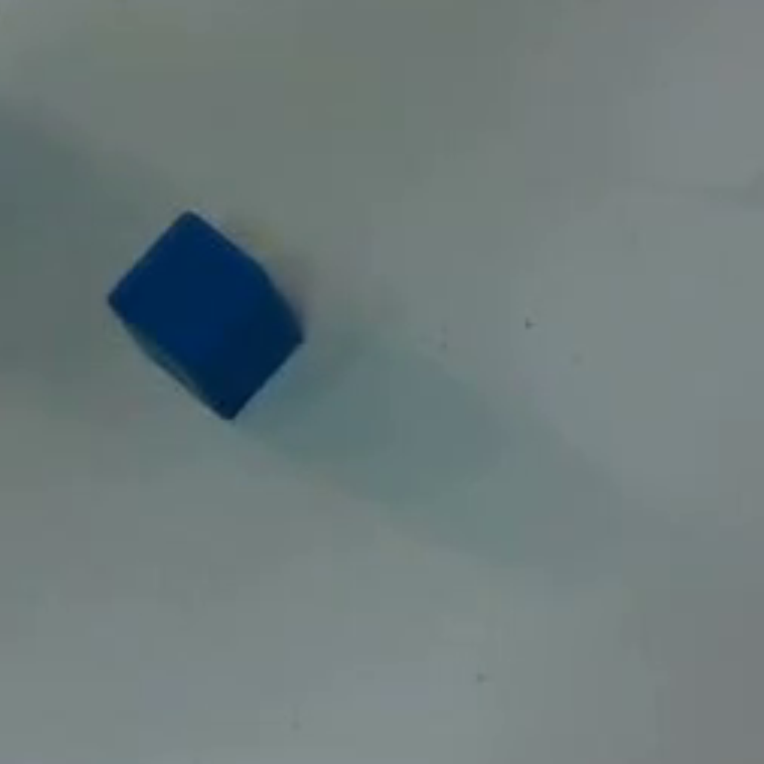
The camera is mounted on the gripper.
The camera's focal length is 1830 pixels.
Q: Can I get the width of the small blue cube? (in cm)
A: about 4.1 cm
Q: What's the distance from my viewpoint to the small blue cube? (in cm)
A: about 40.5 cm
